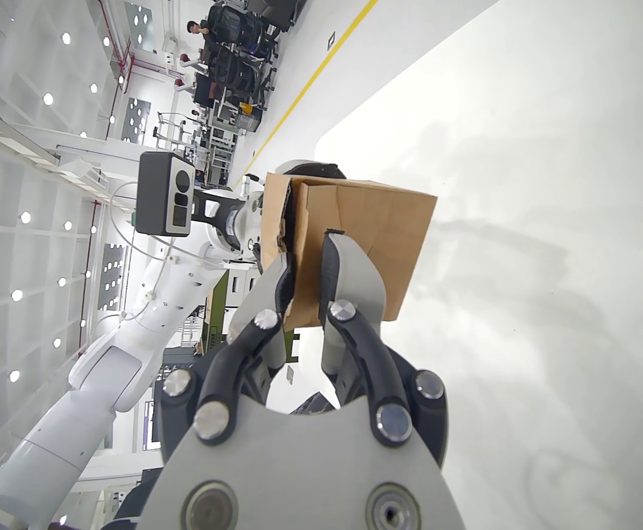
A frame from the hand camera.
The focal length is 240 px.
Question: How far does the camera sit from the carton near [377, 236] (centimetres)? Use a full sentence.
Answer: The depth of the carton near [377, 236] is 14 cm.

Question: Using depth, how far is the spot at pixel [565, 222] from the carton near [377, 236] (centimetres)? Use a full sentence.
Answer: The spot at pixel [565, 222] and the carton near [377, 236] sit about 19 cm from each other.

Question: In this picture, how far from the camera is the spot at pixel [357, 313] (centimetres)? Use a full sentence.
Answer: The spot at pixel [357, 313] lies at roughly 8 cm from the camera.

Question: Let me know the depth of the spot at pixel [389, 379]. (Unit: centimetres) Use a full sentence.
Answer: The depth of the spot at pixel [389, 379] is 6 cm.

Question: Would the spot at pixel [475, 253] be more than 17 cm from the camera in this shot?
Answer: yes

Question: the spot at pixel [335, 269] or the spot at pixel [366, 22] nearer to camera
Use a full sentence.
Answer: In the comparison between the spot at pixel [335, 269] and the spot at pixel [366, 22], the closer to the camera is the spot at pixel [335, 269].

Question: What is the distance between the camera and the spot at pixel [565, 222] (centimetres)? Use a full sentence.
Answer: The spot at pixel [565, 222] has a depth from the camera of 19 cm.

Question: How far from the camera would you say the spot at pixel [168, 94] is (centimetres)? Use a full sentence.
Answer: Seen from the camera, the spot at pixel [168, 94] lies at a depth of 536 cm.

